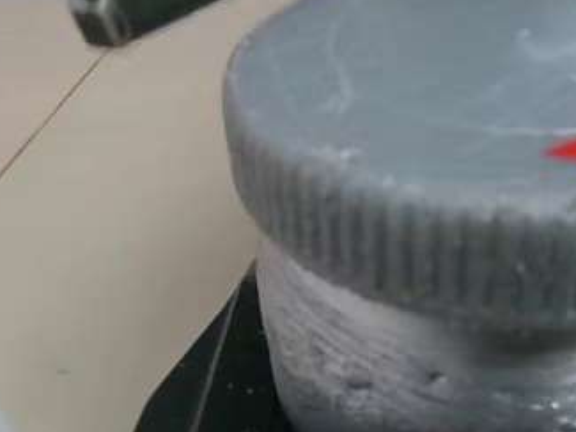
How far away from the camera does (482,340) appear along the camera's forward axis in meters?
0.05

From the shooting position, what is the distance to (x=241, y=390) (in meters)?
0.07

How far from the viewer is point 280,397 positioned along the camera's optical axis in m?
0.07

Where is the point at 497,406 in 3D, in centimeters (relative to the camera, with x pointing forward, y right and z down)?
(5.1, 1.6, 1.4)

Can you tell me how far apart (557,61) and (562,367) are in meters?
0.03

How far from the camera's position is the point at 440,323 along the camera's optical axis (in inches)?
1.96

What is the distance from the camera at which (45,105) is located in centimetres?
49.9

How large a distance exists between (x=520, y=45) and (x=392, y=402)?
3.2 cm

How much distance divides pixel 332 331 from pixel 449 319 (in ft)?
0.03

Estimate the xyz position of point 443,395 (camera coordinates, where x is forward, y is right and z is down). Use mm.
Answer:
(52, 12, 14)

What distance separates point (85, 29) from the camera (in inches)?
2.74

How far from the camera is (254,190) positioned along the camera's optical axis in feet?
0.18

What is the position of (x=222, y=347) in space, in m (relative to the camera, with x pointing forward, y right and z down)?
(0.072, -0.006, 0.013)

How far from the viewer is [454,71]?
0.181ft

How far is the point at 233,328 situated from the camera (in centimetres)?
7.4

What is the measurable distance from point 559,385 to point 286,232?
23 millimetres
